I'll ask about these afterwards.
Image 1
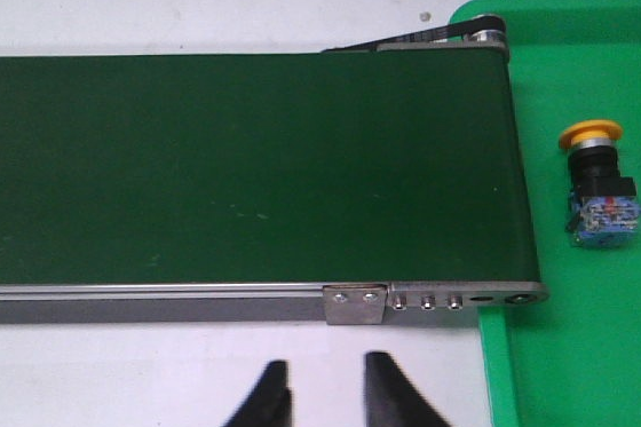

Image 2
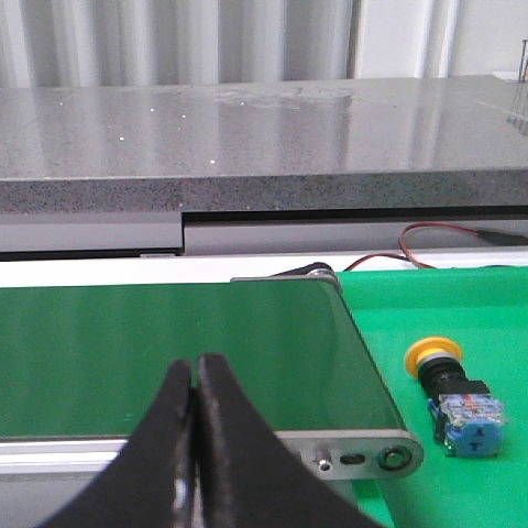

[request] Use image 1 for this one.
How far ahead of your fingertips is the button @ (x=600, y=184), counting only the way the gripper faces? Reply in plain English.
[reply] Roughly 0.234 m.
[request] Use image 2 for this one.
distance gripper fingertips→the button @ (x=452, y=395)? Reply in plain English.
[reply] The gap is 0.272 m.
